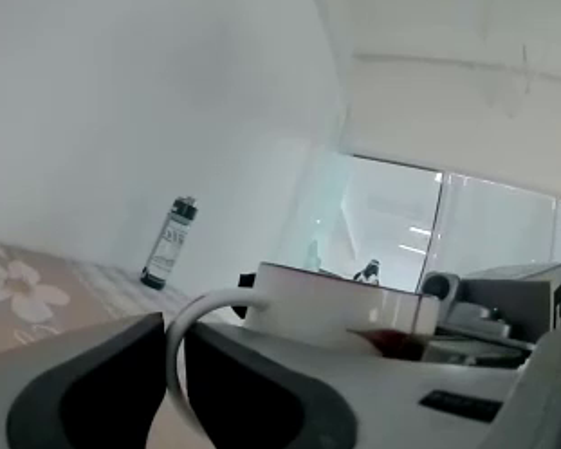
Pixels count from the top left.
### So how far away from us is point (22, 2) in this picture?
about 9 inches

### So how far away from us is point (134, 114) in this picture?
about 21 inches

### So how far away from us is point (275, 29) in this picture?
about 39 inches

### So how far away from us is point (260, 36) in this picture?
about 36 inches

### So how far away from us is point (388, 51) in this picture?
about 91 inches

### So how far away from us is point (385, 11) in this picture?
about 74 inches

